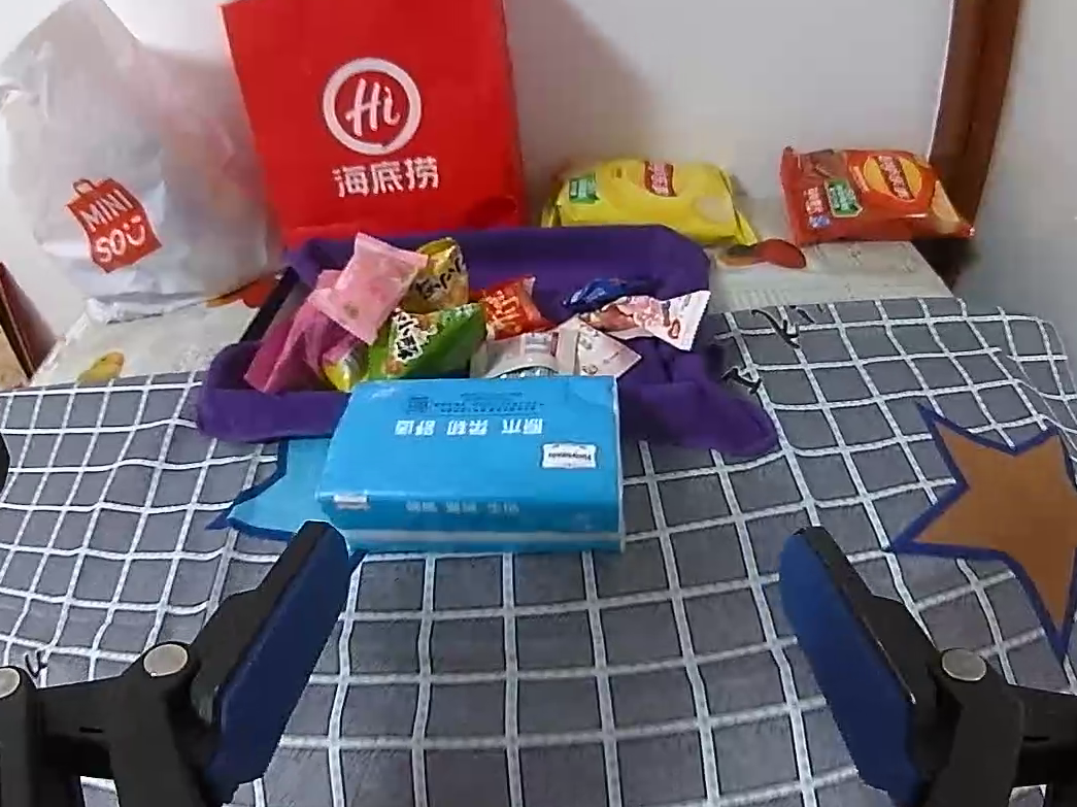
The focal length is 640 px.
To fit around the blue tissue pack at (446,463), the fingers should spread 9.4 centimeters.
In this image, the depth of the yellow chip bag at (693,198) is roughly 56.1 centimeters.
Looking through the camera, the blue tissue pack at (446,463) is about 31.2 centimeters away.
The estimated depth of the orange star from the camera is 31.2 centimeters.
